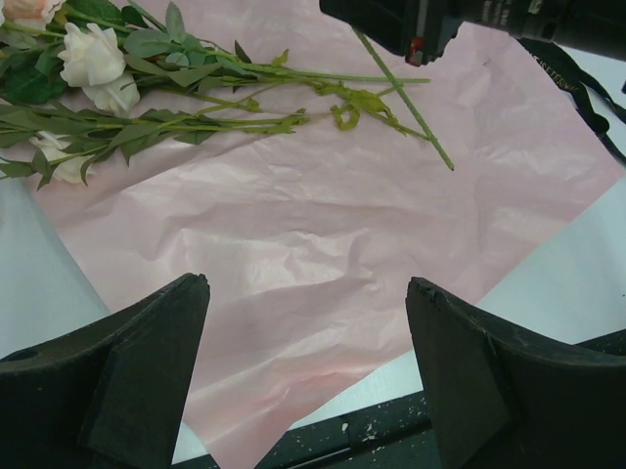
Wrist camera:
quick check: the surface at column 603, row 25 or the surface at column 209, row 316 closer to cam? Answer: the surface at column 603, row 25
At what distance from the camera does the surface at column 520, row 44 appear (cm)? Answer: The camera is 47.3 centimeters from the surface at column 520, row 44.
Would you say the surface at column 243, row 351 is behind the surface at column 514, row 80, depth-wise, from the camera's view? Yes or no? Answer: No
How far back from the lens is the surface at column 14, row 196 (cm)? Answer: I'd say 28.7 centimeters.
